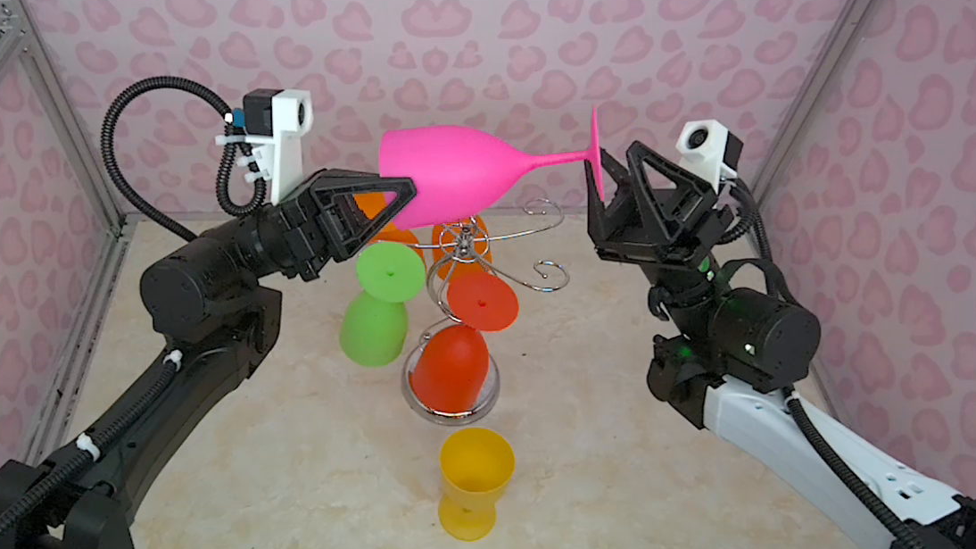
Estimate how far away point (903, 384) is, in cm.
91.9
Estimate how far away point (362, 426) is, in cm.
96.7
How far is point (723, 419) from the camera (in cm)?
57.5
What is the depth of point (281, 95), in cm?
51.2
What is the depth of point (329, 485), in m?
0.908
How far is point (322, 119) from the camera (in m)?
1.086
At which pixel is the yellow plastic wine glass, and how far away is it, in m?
(475, 465), 0.822 m
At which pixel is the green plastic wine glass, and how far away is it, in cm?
(389, 274), 71.3 cm
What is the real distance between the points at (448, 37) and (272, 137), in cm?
57.5
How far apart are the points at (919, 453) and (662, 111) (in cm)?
60.9
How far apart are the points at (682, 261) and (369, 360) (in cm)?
41.2
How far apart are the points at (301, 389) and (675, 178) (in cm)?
64.8
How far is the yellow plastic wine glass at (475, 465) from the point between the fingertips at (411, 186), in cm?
43.7
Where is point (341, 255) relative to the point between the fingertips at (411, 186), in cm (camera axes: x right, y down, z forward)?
-5.7, 5.4, 1.9
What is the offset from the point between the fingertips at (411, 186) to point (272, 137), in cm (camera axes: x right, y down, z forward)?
-10.7, -3.6, -0.8
